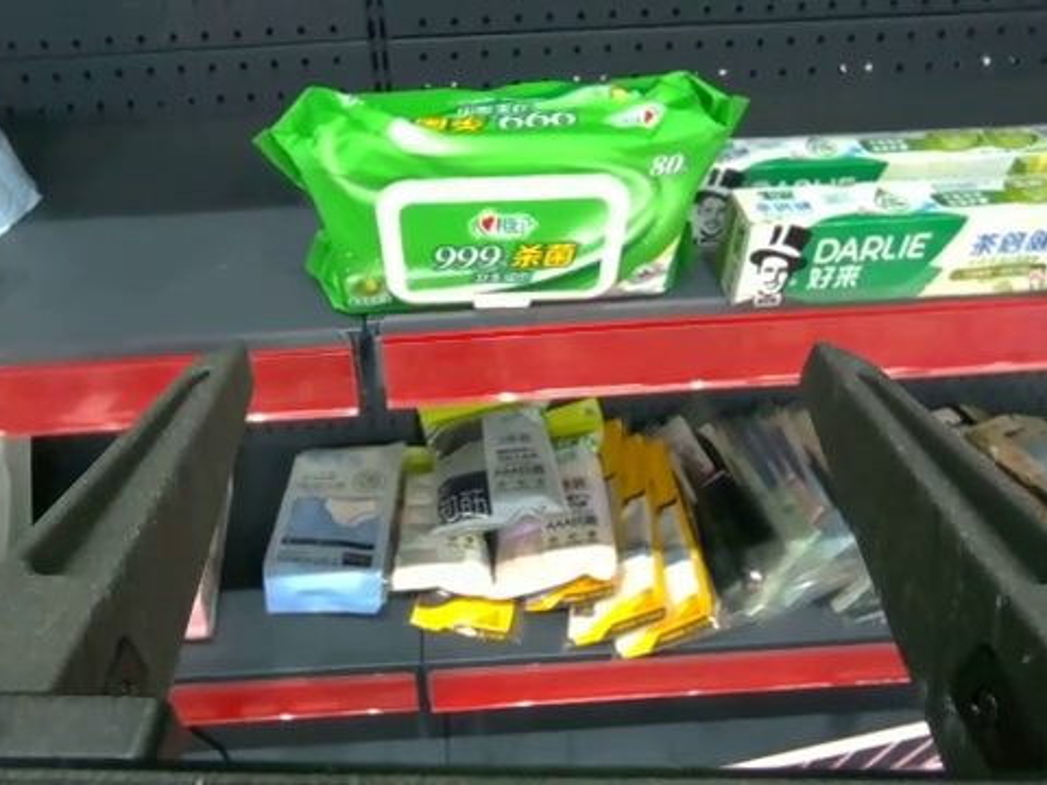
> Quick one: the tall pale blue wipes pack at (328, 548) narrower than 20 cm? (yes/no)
yes
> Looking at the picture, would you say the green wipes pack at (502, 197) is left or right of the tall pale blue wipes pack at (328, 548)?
right
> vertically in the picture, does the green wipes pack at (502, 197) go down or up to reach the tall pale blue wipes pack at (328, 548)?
down
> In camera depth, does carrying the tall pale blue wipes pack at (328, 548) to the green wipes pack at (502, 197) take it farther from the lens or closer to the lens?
closer
